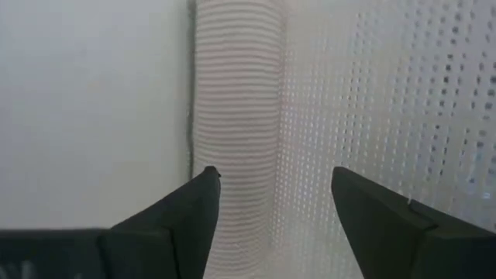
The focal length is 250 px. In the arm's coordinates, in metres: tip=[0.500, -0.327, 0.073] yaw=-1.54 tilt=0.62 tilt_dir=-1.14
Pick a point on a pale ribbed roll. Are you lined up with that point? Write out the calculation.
Pale ribbed roll: pixel (237, 116)
Spot straight below the gripper: (239, 169)
Gap right in the image ≈ 0.000 m
Gap up in the image ≈ 0.028 m
Image right, in the arm's axes = (cos(yaw), sin(yaw)) = (cos(-1.54), sin(-1.54)) = (0.031, -1.000)
Image up, in the arm's axes = (-sin(yaw), cos(yaw)) = (1.000, 0.031)
Move = gap right × image right + gap up × image up = 0.000 × (0.031, -1.000) + 0.028 × (1.000, 0.031) = (0.028, 0.001) m
Goal = tip + move = (0.500, -0.327) + (0.028, 0.001) = (0.528, -0.326) m
Length of the move = √(0.028² + 0.001²) = 0.028 m
Lined up (within 0.02 m)? 0.028 ≥ 0.02, so no
